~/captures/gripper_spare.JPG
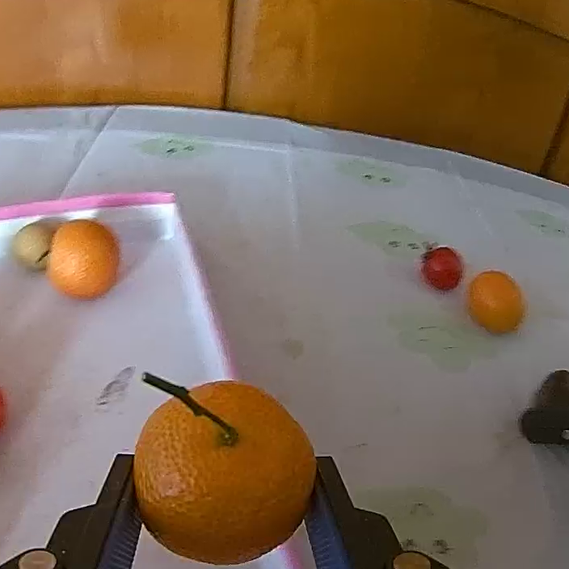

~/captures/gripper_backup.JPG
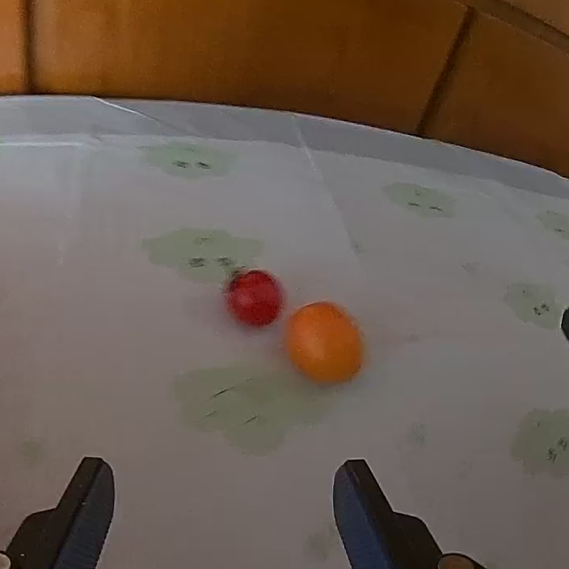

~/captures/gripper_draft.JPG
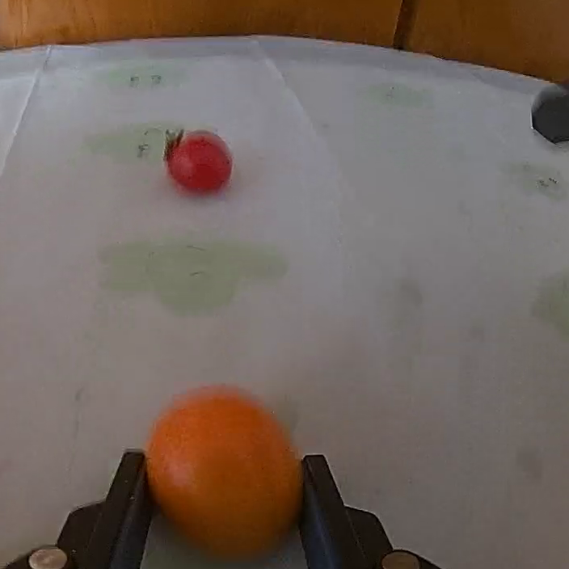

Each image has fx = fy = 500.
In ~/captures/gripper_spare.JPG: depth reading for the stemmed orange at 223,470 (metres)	0.095
